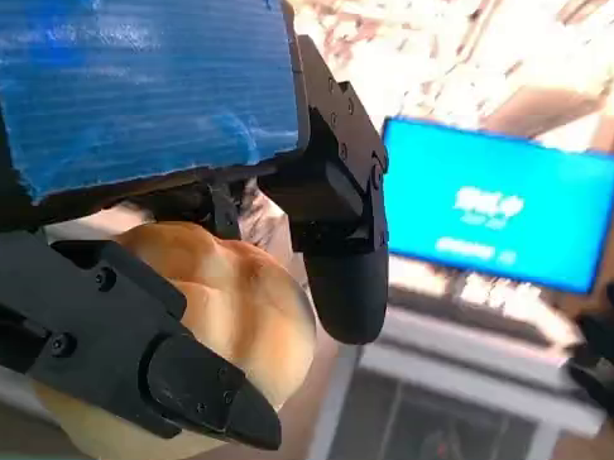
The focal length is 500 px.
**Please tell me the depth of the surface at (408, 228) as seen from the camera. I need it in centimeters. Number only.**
118.8

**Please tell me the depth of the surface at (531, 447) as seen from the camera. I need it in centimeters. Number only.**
118.9

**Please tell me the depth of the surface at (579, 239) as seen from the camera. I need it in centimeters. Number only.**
110.7

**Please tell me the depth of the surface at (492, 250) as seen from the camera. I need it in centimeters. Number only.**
114.9

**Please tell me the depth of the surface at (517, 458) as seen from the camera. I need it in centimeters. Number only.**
120.4

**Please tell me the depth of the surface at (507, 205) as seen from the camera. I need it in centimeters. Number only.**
113.9

